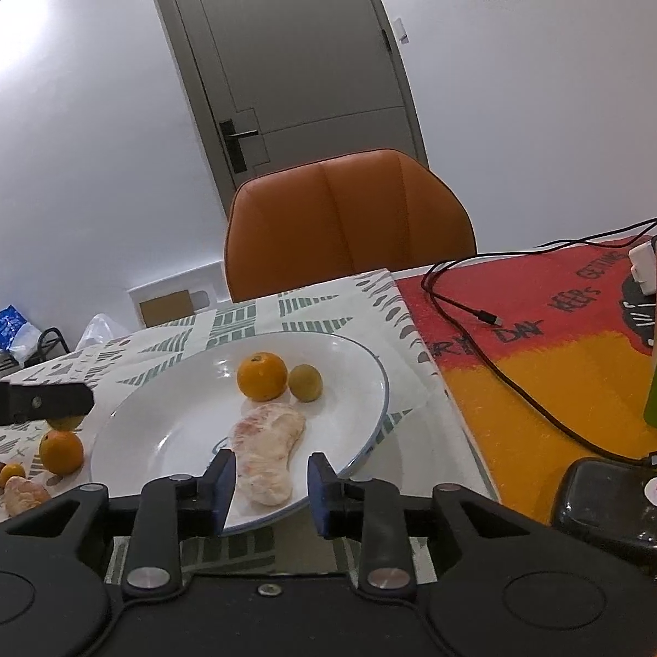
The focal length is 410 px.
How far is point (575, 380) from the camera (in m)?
0.24
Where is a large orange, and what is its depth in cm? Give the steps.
Location: (262, 374)
Edge pixels: (237, 376), (287, 376)
Apparent size = 287 - 237 = 50 px
Actual size ≈ 3.9 cm
Depth = focal length · actual size / apparent size = 410 · 3.9 / 50 = 32.0 cm
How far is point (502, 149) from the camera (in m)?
0.88
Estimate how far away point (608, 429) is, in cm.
19.1
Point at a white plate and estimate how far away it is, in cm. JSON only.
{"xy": [170, 426], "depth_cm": 31.6}
